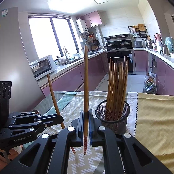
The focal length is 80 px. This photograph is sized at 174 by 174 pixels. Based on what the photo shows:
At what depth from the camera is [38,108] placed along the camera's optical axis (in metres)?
0.46

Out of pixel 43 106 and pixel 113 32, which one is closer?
pixel 43 106

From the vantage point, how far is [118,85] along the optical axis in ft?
0.70

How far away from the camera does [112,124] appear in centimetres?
16.1

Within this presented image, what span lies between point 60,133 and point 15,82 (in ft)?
2.15

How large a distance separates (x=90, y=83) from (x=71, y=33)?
68.46 inches

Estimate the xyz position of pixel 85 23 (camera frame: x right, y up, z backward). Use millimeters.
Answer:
(-26, 2178, -2201)

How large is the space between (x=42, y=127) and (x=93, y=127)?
3.72 inches

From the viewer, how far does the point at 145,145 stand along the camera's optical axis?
13.8 cm

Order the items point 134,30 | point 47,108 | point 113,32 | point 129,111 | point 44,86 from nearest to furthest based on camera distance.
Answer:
point 129,111, point 47,108, point 44,86, point 134,30, point 113,32

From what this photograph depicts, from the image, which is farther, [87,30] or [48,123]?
[87,30]

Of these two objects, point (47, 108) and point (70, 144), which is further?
point (47, 108)

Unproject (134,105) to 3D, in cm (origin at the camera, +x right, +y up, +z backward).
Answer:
(19.3, -7.0, -29.0)

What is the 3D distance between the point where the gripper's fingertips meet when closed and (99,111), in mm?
99

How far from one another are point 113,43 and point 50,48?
183.0 centimetres

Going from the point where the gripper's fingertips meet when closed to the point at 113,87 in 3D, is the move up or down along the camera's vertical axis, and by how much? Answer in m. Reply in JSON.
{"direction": "up", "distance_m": 0.046}

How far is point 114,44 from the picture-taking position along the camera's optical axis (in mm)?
2212

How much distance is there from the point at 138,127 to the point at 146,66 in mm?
2297

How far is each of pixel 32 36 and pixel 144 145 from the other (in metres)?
1.92

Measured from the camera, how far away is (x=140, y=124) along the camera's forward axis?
206 millimetres

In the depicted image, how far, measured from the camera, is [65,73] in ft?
3.43

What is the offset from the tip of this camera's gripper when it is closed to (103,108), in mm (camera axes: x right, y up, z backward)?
(51, -17, -103)

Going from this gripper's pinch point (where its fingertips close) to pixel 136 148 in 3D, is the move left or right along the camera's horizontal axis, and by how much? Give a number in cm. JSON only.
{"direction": "right", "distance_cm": 4.5}

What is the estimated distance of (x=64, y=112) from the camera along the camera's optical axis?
0.37m

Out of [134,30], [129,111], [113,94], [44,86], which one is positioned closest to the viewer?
[129,111]

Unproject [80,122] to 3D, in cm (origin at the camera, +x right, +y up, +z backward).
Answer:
(-0.7, -4.0, -8.5)

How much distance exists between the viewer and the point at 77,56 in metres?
2.05
